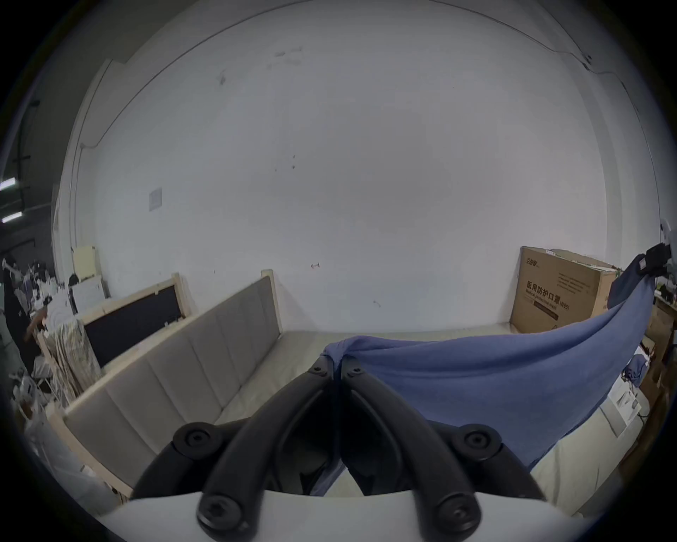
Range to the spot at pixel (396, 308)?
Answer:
about 42 inches
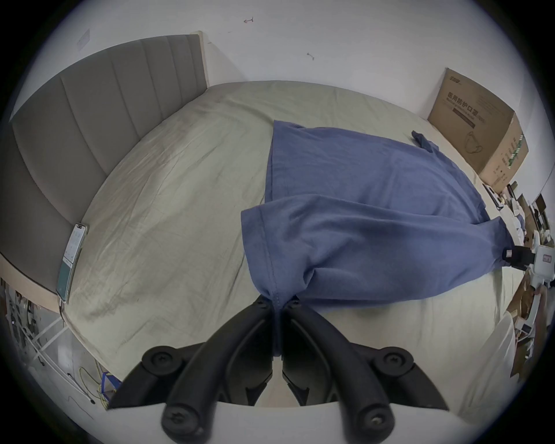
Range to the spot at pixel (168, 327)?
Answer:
about 5 inches
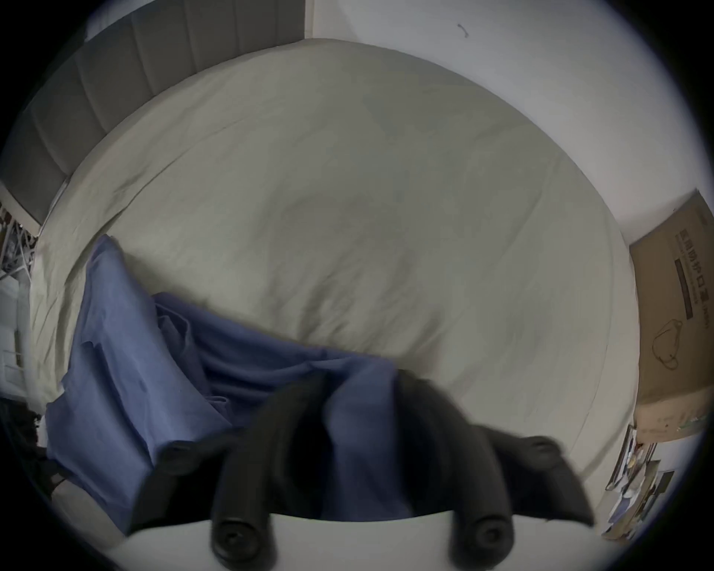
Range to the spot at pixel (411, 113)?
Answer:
about 7 inches
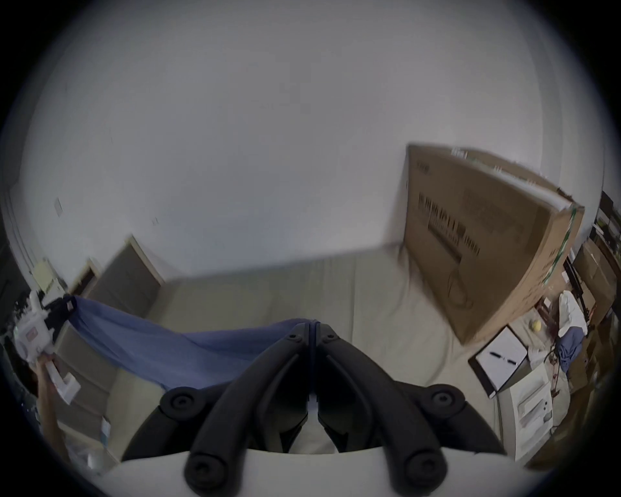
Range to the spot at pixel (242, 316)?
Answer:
about 27 inches
